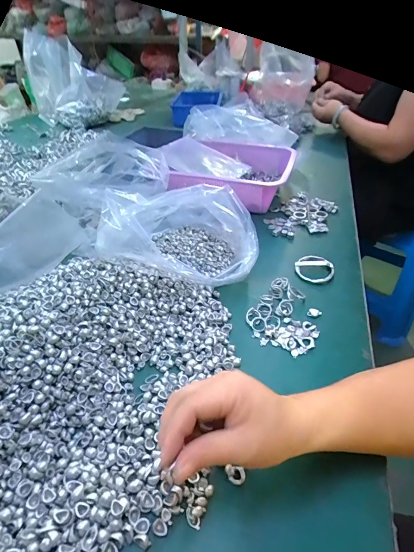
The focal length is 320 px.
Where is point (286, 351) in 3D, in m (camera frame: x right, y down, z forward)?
(0.098, 0.093, 0.393)

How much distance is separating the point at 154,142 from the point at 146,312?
25.30 inches

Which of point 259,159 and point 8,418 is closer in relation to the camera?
point 8,418

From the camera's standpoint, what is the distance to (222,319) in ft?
1.406

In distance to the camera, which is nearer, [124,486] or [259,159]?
[124,486]

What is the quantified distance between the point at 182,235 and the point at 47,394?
0.311m

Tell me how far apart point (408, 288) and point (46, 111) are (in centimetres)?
149.9

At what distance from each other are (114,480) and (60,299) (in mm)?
207

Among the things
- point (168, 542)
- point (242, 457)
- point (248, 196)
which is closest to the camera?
point (242, 457)

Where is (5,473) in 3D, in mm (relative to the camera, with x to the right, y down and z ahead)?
(-175, 172, 276)

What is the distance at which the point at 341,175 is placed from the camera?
70.0 centimetres

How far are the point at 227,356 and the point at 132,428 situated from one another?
0.436 feet

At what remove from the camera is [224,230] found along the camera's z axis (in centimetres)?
56.4

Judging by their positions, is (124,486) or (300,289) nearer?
(124,486)

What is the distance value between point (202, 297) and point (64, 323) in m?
0.181

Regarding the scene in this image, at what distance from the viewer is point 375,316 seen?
1204mm

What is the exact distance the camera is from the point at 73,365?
1.140ft

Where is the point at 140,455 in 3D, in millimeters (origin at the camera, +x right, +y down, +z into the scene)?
(-62, 167, 296)

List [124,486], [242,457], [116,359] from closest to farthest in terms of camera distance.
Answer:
1. [242,457]
2. [124,486]
3. [116,359]

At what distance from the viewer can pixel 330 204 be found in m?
0.630

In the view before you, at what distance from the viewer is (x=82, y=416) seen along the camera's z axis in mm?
327

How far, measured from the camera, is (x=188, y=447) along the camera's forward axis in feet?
0.726

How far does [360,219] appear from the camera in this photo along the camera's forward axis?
0.950 meters
